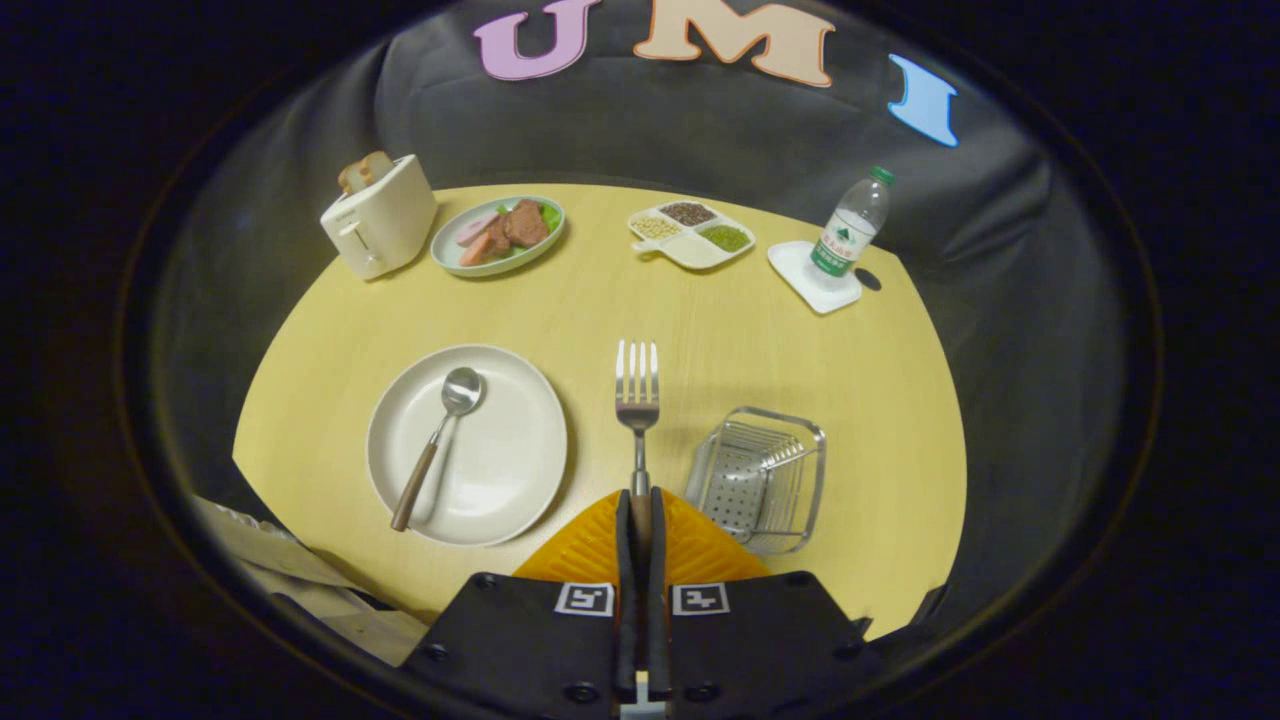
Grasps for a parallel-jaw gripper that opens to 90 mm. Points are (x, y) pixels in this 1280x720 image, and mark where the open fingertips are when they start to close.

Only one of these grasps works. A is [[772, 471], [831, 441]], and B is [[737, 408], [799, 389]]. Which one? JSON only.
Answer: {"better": "A", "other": "finger_hits_object"}

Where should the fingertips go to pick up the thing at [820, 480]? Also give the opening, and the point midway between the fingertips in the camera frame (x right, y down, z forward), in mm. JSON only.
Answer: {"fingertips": [[772, 458], [815, 421]], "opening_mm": 51, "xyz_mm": [108, 56, 218]}

